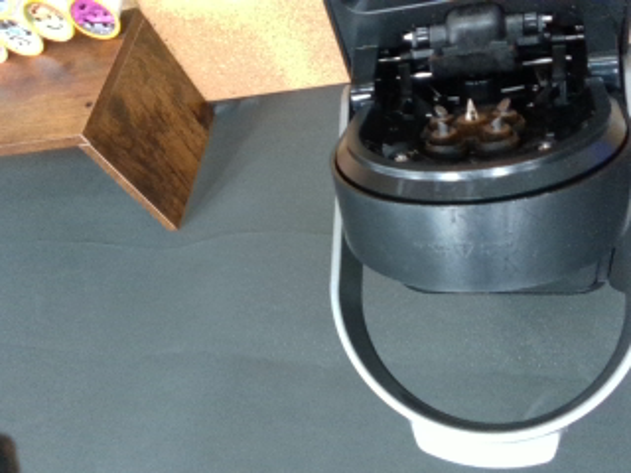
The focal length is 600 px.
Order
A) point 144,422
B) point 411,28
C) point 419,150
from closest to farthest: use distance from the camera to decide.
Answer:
point 419,150
point 411,28
point 144,422

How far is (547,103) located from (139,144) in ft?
1.514

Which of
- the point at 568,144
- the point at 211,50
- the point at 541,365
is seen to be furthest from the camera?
the point at 211,50

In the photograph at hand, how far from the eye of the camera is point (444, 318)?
0.490m

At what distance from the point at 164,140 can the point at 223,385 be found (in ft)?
0.921

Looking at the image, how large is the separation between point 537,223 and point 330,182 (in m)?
0.428

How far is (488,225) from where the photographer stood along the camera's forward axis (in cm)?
18.2

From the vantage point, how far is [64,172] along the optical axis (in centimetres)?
74.5

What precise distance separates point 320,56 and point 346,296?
1.476 ft

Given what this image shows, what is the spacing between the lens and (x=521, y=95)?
25.7 centimetres

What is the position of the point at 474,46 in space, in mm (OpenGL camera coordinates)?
(60, 77, -246)

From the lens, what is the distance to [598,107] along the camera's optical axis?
8.04 inches

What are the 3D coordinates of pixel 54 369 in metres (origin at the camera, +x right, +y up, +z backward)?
(-0.262, -0.129, -0.586)

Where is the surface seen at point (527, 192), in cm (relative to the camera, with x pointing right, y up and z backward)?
(6.0, 1.3, -18.1)

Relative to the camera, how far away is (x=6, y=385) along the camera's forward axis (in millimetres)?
591

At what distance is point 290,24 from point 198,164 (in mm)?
194

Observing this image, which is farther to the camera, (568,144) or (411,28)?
(411,28)

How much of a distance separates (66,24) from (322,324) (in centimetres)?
39.0

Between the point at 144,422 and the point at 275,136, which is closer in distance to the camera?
the point at 144,422

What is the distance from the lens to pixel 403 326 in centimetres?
50.1

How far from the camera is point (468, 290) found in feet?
0.639

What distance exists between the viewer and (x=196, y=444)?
19.44 inches
